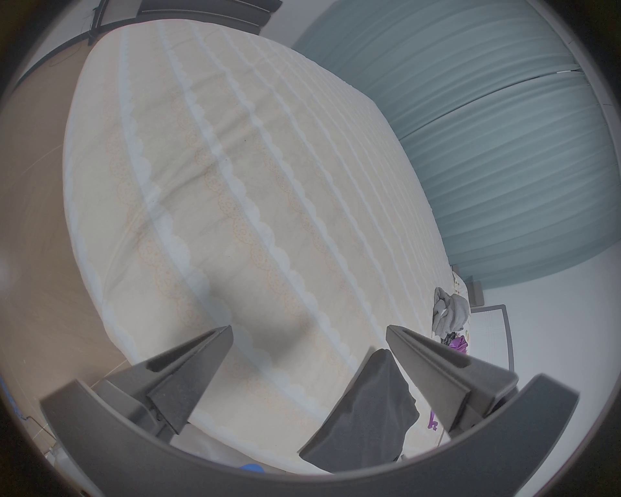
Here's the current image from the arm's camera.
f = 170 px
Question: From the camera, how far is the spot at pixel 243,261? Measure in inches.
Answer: Approximately 6 in.

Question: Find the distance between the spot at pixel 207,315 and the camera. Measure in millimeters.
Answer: Approximately 112 mm.

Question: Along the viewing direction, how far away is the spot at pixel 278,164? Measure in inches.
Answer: Approximately 8 in.

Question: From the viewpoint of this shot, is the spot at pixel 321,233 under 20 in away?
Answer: Yes.

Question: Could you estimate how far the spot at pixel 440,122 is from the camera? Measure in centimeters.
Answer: Approximately 91 cm.

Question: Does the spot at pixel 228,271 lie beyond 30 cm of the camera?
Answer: No.

